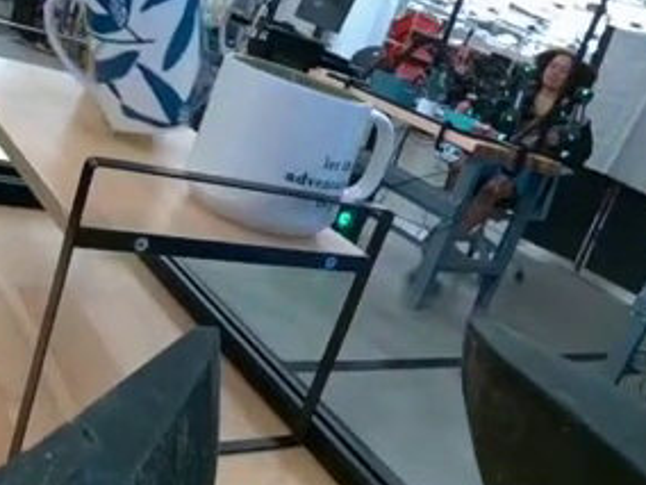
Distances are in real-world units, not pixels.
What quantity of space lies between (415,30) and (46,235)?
4.193m

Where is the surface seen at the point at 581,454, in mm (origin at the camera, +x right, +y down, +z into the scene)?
(24, 20, 73)

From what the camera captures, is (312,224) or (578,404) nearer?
(578,404)

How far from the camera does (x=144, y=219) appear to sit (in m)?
0.370

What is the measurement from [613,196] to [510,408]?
5.412 metres

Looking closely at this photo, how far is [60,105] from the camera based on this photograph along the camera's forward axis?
55.1 cm

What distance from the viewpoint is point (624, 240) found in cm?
508.4

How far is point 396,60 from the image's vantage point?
4.420 meters

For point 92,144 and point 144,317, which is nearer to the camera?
point 92,144

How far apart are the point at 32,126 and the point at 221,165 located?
0.476 ft

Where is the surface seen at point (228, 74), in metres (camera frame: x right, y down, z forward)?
(-0.055, -0.096, 0.416)

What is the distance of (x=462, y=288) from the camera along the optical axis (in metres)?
4.539

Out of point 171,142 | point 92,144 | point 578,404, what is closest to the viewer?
point 578,404

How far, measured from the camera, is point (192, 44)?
1.701ft

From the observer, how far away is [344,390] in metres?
2.702

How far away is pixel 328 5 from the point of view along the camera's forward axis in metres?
4.624

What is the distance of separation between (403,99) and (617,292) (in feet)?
7.704

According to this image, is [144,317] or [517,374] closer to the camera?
[517,374]

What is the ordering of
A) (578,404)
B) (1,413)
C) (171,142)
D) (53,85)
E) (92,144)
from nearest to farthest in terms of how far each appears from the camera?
(578,404), (1,413), (92,144), (171,142), (53,85)

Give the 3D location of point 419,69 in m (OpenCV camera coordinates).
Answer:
(0.554, -1.018, 4.400)

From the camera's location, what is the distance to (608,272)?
16.889ft

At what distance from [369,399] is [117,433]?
2690 mm

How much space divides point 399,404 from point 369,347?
0.423 meters
